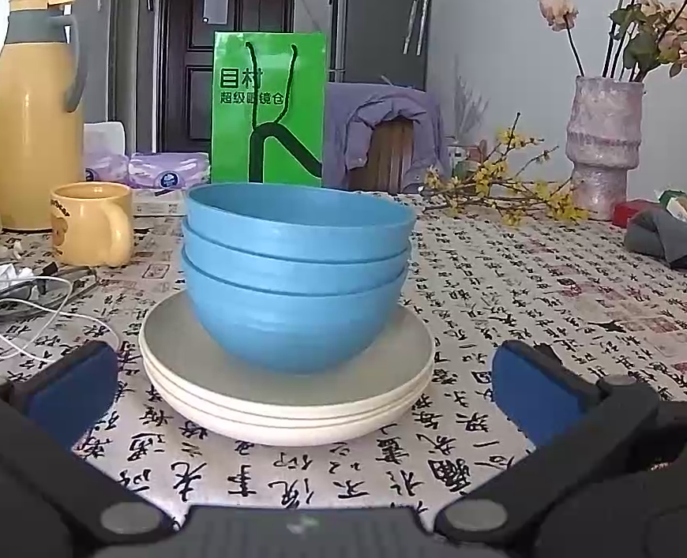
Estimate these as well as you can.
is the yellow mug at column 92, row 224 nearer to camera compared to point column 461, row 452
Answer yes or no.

no

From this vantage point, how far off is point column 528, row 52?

about 200.0 cm

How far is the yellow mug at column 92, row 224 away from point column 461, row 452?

about 43.9 cm

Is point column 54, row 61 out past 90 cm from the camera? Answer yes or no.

no

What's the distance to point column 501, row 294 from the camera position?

about 60.9 cm

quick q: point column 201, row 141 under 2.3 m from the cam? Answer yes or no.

no

